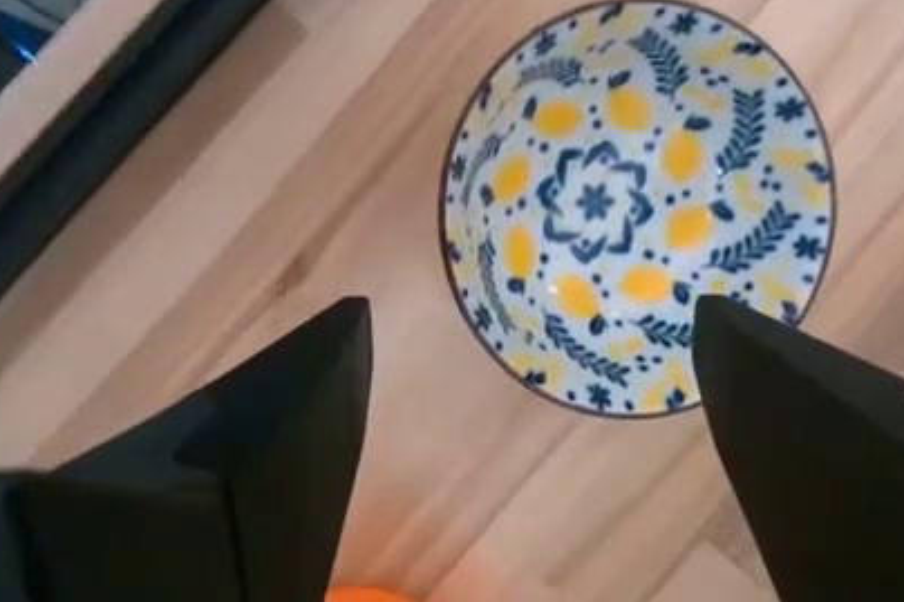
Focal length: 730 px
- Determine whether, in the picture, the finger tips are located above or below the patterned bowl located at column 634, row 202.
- below
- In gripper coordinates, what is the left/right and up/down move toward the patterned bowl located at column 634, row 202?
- right 4.6 cm, down 3.0 cm
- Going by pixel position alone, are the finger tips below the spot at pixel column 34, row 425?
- no
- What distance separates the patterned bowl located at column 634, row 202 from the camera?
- ~25.6 cm
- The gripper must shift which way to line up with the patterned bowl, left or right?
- right
